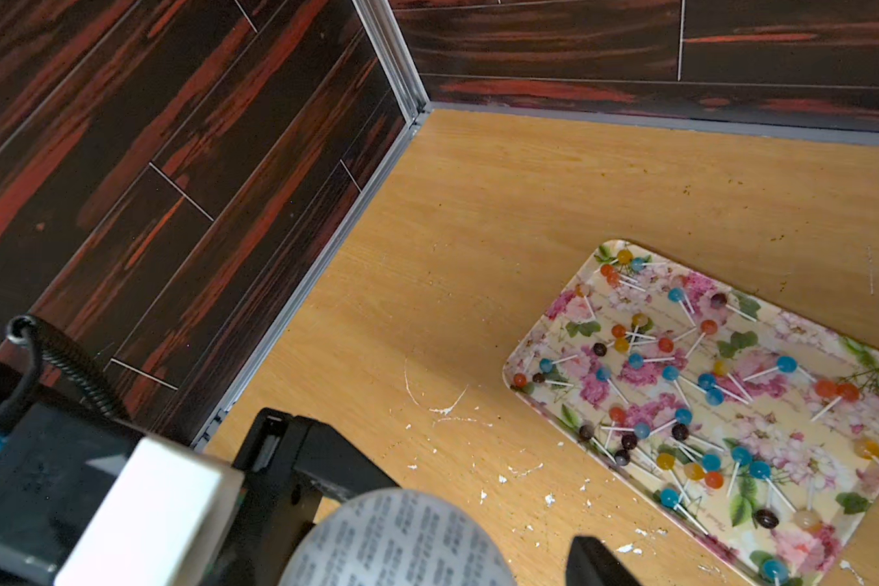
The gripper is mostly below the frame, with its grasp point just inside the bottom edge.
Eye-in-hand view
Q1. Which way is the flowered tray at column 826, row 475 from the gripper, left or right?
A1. right

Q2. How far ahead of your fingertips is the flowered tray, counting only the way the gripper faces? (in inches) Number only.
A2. 8.0

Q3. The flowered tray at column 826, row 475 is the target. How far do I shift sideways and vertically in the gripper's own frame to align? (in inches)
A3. right by 13.5, then down by 7.0

